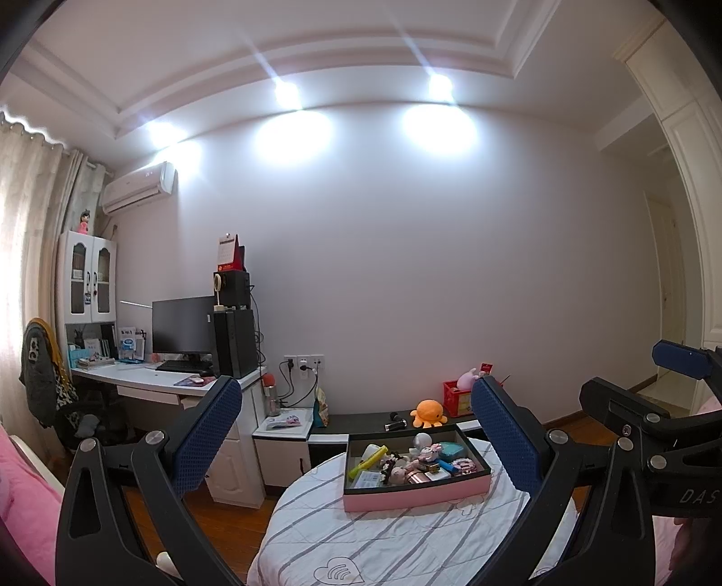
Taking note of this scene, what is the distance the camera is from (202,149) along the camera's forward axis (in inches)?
68.64

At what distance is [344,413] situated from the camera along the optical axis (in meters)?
1.607

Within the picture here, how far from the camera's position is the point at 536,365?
1592 millimetres

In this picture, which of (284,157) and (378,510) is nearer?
(378,510)

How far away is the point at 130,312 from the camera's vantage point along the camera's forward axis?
1704 millimetres

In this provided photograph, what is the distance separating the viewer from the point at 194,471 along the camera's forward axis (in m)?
0.072

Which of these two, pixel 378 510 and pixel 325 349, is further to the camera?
pixel 325 349

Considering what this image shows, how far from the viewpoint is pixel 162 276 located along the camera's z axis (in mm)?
1697

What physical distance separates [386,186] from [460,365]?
1.219 m

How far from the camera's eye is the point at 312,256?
65.43 inches

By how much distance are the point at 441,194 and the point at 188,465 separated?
73.10 inches

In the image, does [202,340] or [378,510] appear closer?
[378,510]

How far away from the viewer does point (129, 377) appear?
47.58 inches

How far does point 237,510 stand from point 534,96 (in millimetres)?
3437

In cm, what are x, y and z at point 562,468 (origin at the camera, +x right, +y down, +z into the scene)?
(5.7, 4.7, 4.9)

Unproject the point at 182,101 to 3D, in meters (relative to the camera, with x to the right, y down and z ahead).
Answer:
(-1.224, -1.392, 1.323)

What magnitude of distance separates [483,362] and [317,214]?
1.413m

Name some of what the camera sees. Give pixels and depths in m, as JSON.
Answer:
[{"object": "pink-sided tray", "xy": [415, 493], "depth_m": 0.392}]
